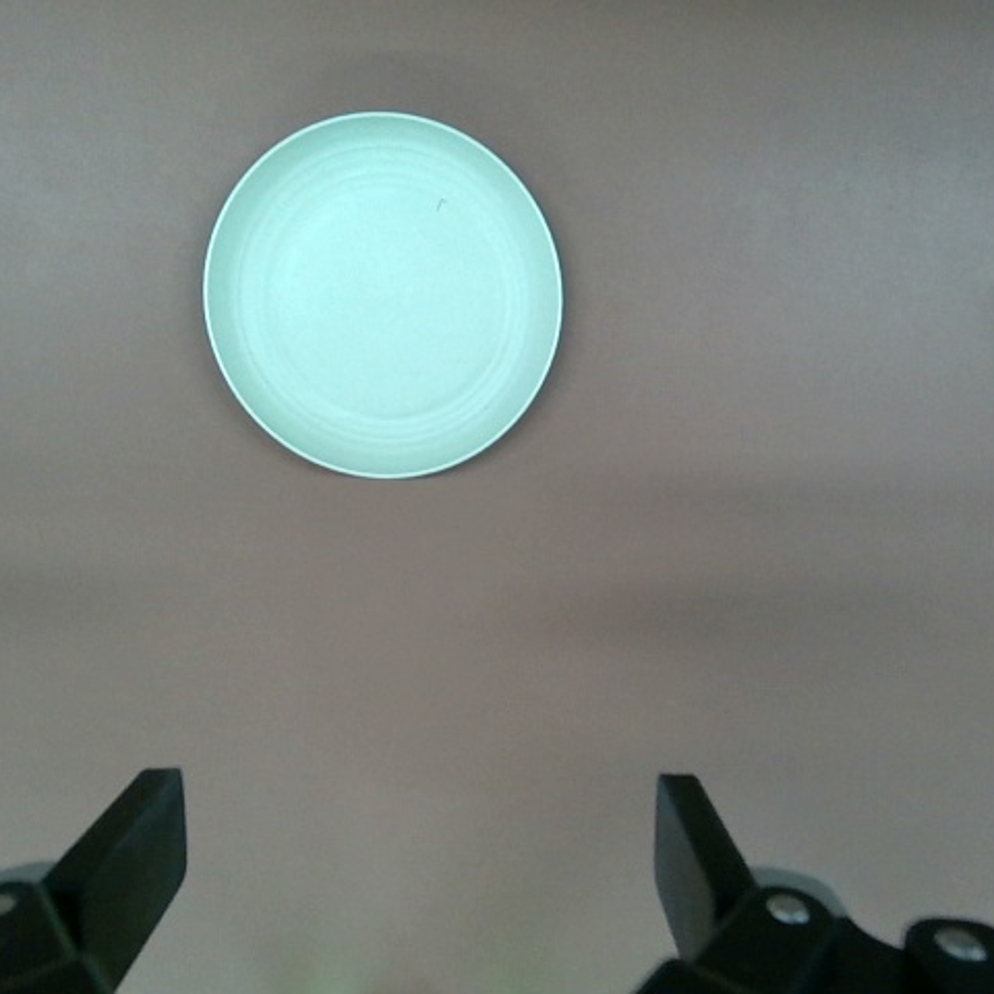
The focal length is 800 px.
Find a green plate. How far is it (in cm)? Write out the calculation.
Location: (384, 295)
Edge pixels: (360, 477), (405, 115)
Size in pixels = sqrt((405 - 360)**2 + (477 - 115)**2) = 365 px
Real size ~ 22.9 cm
Distance from the camera = focal length * real size / size in pixels = 800 * 22.9 / 365 = 50.2 cm
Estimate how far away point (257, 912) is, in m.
0.635
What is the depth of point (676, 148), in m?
0.519
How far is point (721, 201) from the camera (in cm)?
52.8
